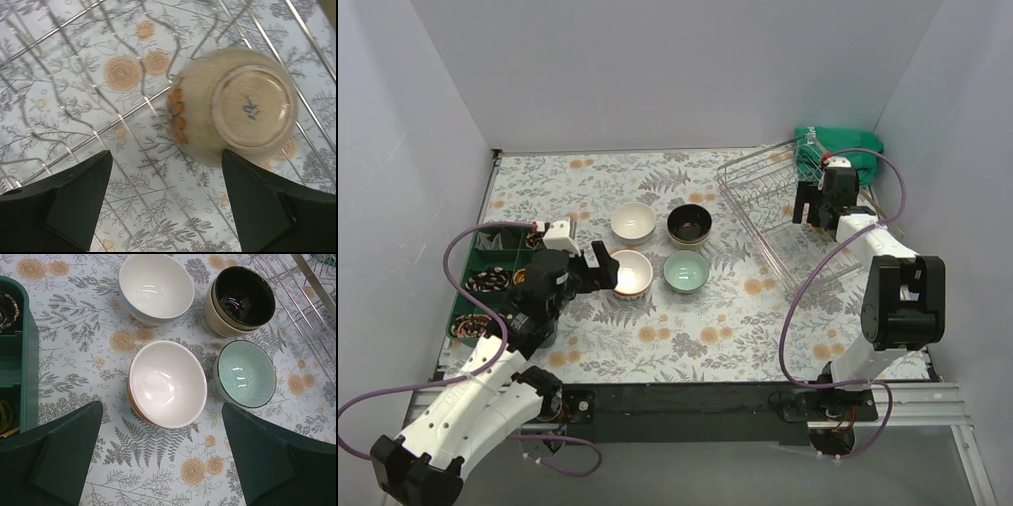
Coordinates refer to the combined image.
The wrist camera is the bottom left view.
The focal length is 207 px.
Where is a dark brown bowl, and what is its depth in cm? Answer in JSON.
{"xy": [244, 296], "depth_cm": 37.2}
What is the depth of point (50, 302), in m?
0.318
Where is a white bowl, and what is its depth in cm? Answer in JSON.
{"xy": [167, 383], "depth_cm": 31.8}
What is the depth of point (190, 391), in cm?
30.4
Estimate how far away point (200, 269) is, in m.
0.425
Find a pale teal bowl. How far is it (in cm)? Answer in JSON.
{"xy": [245, 373], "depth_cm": 36.8}
